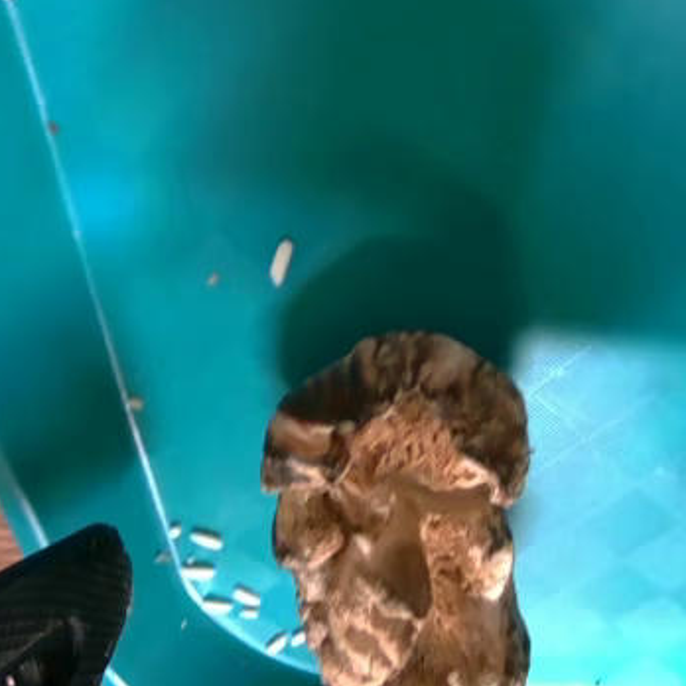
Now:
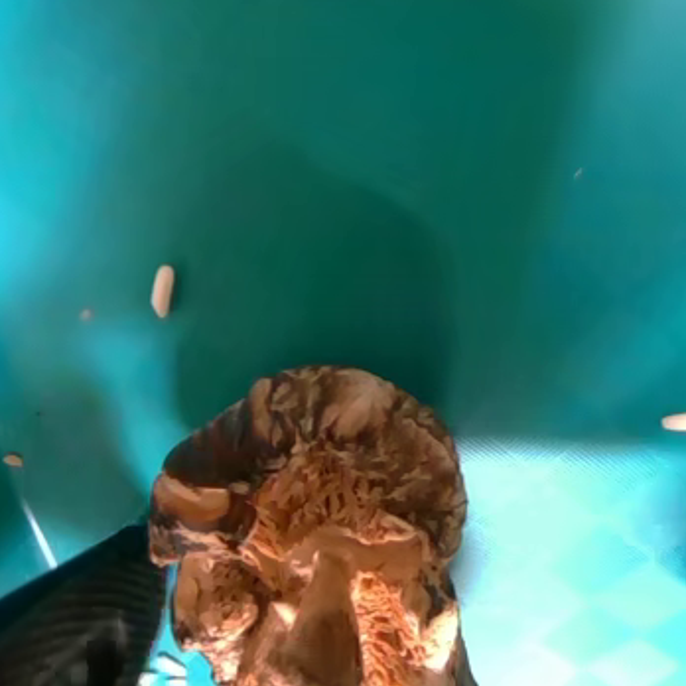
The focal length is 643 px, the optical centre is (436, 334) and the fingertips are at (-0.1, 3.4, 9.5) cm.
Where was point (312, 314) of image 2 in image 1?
[405, 281]
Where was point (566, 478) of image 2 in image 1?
[608, 401]
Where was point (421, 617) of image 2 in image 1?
[483, 552]
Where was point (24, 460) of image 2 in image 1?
[144, 401]
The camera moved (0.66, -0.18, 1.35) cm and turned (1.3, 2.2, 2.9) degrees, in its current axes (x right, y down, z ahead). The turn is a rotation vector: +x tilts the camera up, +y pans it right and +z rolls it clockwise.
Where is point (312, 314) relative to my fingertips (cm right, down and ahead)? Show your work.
In image 1: (405, 281)
Lens distortion: small
Without the rotation = (405, 281) rotated by (-1.3, -2.2, -2.9) degrees = (378, 298)
Shift in x = 378 - 312 = 66 px
Pixels from centre = 378 - 436 = -58 px
Depth = (focal length · move right - pixels from centre · move ahead) / shift = (643 · 0.66 - (-58) · 1.35) / 66 = (424.38 - (-78.3)) / 66 = 502.68 / 66 = 7.6 cm
Right of the camera = (x - centre x) · depth / focal length = (312 - 436) · 7.6 / 643 = -1.5 cm
Down from the camera = (y - centre y) · depth / focal length = (314 - 334) · 7.6 / 643 = -0.2 cm
From the fingertips = (right, down, depth) - fingertips = (-1.5, -0.2, 7.6) - (-0.1, 3.4, 9.5) = (-1.4, -3.6, -1.9) cm
Between the fingers? no
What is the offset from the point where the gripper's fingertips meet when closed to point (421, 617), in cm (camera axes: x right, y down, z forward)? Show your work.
In image 1: (483, 552)
Lens distortion: small
Without the rotation = (483, 552) rotated by (-1.3, -2.2, -2.9) degrees = (470, 566)
Shift in y = 566 - 617 = -51 px
Pixels from centre = 566 - 334 = 232 px
Depth = (focal length · move down - pixels from centre · move ahead) / shift = (643 · (-0.18) - 232 · 1.35) / (-51) = (-115.74 - 313.2) / (-51) = -428.94 / (-51) = 8.4 cm
Right of the camera = (x - centre x) · depth / focal length = (421 - 436) · 8.4 / 643 = -0.2 cm
Down from the camera = (y - centre y) · depth / focal length = (617 - 334) · 8.4 / 643 = 3.7 cm
From the fingertips = (right, down, depth) - fingertips = (-0.2, 3.7, 8.4) - (-0.1, 3.4, 9.5) = (-0.1, 0.3, -1.1) cm
Between the fingers? yes
